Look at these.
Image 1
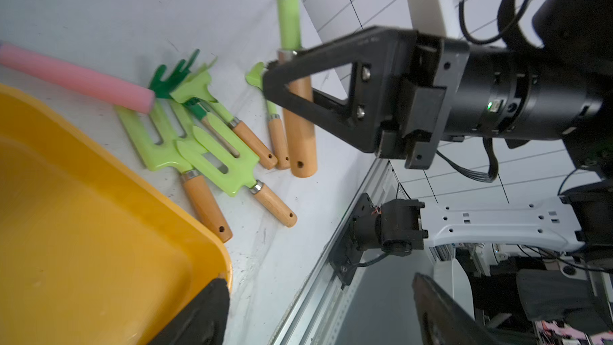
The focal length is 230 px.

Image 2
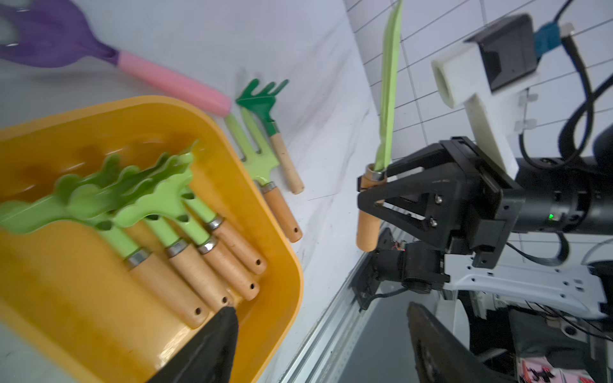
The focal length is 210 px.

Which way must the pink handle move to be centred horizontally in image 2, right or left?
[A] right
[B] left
[A] right
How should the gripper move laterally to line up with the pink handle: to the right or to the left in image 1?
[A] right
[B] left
[B] left
